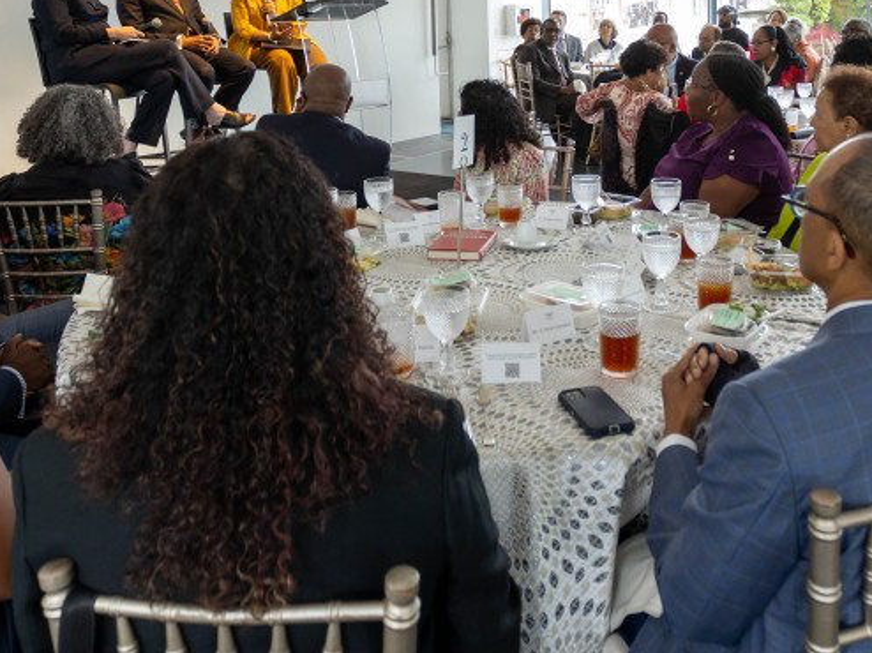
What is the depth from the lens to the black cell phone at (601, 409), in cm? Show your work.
Edges: (557, 395), (634, 429)
Actual size across the view ≈ 13.9 cm
Size in the image = √((634 − 557)² + (429 − 395)²) = 84 px
Focal length ≈ 1000 px
Depth = focal length × actual size ÷ size in the image = 1000 × 13.9 ÷ 84 = 165.5 cm
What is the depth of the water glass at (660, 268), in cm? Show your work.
Edges: (654, 231), (664, 306)
Actual size across the view ≈ 17.0 cm
Size in the image = √((664 − 654)² + (306 − 231)²) = 76 px
Depth = focal length × actual size ÷ size in the image = 1000 × 17.0 ÷ 76 = 223.7 cm
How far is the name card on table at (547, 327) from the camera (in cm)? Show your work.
Edges: (523, 325), (575, 325)
Actual size across the view ≈ 10.3 cm
Size in the image = 575 − 523 = 52 px
Depth = focal length × actual size ÷ size in the image = 1000 × 10.3 ÷ 52 = 198.1 cm
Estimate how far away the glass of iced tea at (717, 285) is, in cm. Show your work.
Edges: (712, 255), (712, 304)
Actual size across the view ≈ 10.6 cm
Size in the image = 304 − 255 = 49 px
Depth = focal length × actual size ÷ size in the image = 1000 × 10.6 ÷ 49 = 216.3 cm
